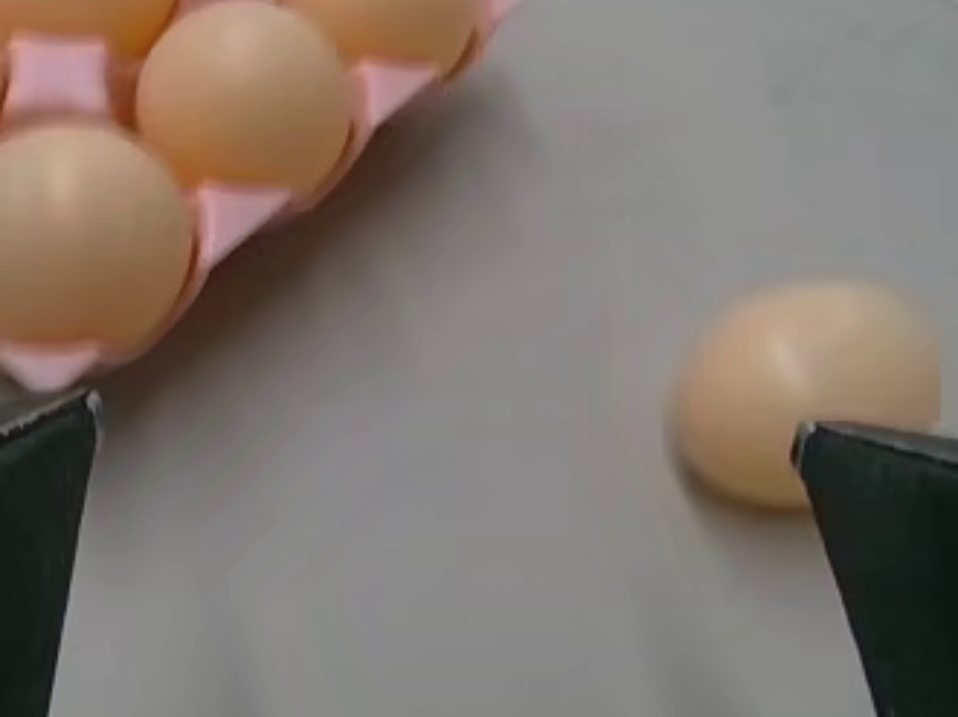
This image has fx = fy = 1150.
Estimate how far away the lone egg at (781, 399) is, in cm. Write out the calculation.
True size ≈ 4.9 cm
Edges: (682, 463), (918, 311)
Apparent size = √((918 - 682)² + (463 - 311)²) = 281 px
Depth = focal length × true size / apparent size = 1150 × 4.9 / 281 = 20.1 cm
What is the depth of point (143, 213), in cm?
18.4
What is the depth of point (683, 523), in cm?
20.3
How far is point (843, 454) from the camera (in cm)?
9.6
